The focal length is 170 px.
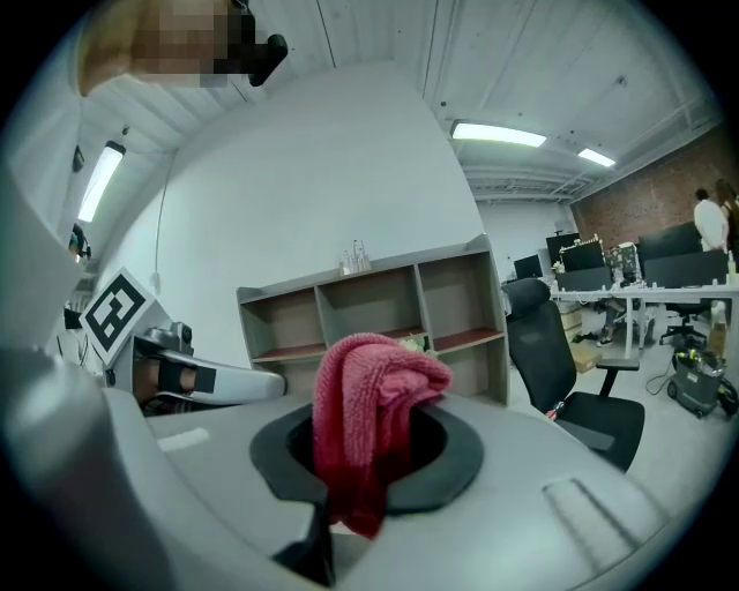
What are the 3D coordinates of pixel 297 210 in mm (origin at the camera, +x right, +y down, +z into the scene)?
(-311, -370, 682)

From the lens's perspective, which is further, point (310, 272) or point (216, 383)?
point (310, 272)

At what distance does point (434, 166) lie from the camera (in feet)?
2.102

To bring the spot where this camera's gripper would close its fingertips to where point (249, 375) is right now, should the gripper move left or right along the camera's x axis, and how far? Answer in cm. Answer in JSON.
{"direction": "left", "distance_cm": 9.1}

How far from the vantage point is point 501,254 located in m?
3.184

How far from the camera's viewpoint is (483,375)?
61.1 centimetres

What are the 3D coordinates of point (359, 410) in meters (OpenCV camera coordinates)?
(-0.004, 0.047, 0.065)

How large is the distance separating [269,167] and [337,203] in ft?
1.537

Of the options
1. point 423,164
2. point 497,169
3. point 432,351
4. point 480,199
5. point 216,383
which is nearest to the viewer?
point 216,383

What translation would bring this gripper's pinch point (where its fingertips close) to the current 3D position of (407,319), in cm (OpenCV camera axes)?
(14.7, 3.3, 53.0)

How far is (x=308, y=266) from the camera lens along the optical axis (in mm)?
671

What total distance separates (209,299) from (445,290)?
1105 mm

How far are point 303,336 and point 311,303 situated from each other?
0.141 metres

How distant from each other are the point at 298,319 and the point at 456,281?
0.635 meters

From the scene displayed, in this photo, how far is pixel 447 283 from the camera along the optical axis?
62.6 centimetres

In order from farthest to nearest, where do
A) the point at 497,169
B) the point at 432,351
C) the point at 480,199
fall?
1. the point at 480,199
2. the point at 497,169
3. the point at 432,351

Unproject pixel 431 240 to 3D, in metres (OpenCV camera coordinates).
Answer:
(0.239, -0.213, 0.635)

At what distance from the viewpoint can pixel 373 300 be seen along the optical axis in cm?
64.8

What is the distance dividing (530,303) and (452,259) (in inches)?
23.13

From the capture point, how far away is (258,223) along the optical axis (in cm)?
69.6

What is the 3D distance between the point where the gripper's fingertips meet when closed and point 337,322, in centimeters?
56.1

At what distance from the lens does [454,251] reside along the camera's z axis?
0.624 m

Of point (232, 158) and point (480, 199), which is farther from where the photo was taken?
point (480, 199)

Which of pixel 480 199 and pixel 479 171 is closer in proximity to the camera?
pixel 479 171

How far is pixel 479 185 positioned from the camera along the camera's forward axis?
2733 millimetres

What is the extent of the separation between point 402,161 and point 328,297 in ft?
2.196

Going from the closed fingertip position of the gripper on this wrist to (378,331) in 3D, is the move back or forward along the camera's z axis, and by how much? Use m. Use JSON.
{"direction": "forward", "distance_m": 0.536}
